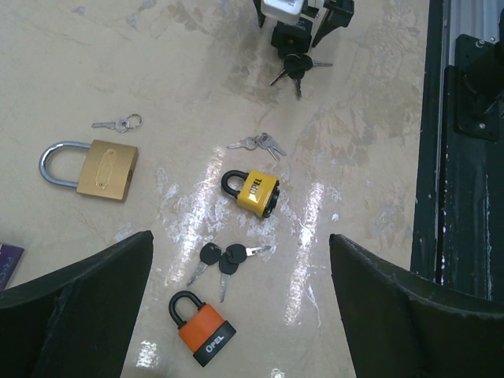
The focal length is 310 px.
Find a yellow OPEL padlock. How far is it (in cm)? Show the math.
Position in the image: (257, 196)
Edge pixels: (221, 181), (277, 199)
Apparent size = √((277 - 221)² + (199 - 181)²) = 59 px
Physical size ≈ 6.9 cm
Depth = focal length × physical size / apparent size = 310 × 6.9 / 59 = 36.3 cm
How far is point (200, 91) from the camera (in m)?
0.414
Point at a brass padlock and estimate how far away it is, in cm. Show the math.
Position in the image: (105, 176)
Edge pixels: (40, 157), (132, 174)
Apparent size = √((132 - 40)² + (174 - 157)²) = 94 px
Physical size ≈ 10.2 cm
Depth = focal length × physical size / apparent size = 310 × 10.2 / 94 = 33.6 cm
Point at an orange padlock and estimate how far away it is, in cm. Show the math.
Position in the image: (207, 332)
Edge pixels: (171, 300), (220, 349)
Apparent size = √((220 - 171)² + (349 - 300)²) = 69 px
Physical size ≈ 7.1 cm
Depth = focal length × physical size / apparent size = 310 × 7.1 / 69 = 31.9 cm
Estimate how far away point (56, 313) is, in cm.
7.5
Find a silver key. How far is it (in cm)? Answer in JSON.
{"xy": [249, 143], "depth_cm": 40.0}
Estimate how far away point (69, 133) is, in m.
0.367
